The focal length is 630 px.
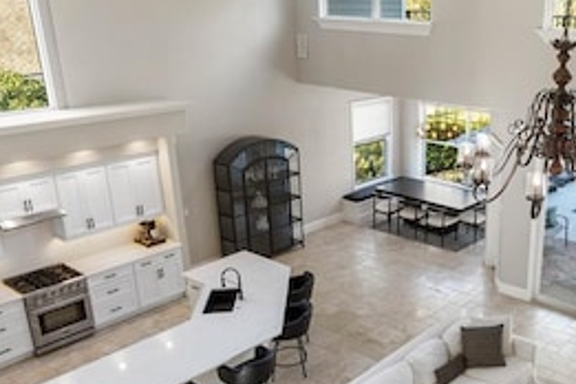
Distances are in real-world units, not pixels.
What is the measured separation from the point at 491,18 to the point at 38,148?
5.84 metres

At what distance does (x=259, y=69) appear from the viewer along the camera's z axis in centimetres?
1078

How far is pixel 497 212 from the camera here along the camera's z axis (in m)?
9.35

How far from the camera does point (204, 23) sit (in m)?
9.93

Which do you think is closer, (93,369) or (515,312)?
(93,369)

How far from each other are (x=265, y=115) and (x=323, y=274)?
2880 mm

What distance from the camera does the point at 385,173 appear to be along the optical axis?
1340cm

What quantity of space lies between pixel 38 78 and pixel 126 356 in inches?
156

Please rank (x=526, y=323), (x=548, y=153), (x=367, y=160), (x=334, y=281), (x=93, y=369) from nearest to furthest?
(x=548, y=153) < (x=93, y=369) < (x=526, y=323) < (x=334, y=281) < (x=367, y=160)

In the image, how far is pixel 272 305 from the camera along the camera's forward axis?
7366 millimetres

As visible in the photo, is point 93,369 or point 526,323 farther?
point 526,323

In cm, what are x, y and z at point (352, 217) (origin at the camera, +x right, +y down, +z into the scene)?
(132, 50, 1246)

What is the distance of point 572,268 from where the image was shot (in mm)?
8351

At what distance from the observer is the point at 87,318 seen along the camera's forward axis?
884 centimetres

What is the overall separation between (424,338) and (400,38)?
4.78 m

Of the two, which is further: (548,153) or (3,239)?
(3,239)

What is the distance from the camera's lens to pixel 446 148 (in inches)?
512

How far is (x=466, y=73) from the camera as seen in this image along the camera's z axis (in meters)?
8.59

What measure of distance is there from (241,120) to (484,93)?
4.11 meters

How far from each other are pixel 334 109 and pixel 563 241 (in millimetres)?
5196

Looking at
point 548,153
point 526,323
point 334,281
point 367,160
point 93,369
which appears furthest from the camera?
point 367,160

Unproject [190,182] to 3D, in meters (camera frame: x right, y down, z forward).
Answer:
(-1.39, -0.14, 10.32)

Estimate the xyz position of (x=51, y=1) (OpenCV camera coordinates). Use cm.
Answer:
(-272, -229, 855)
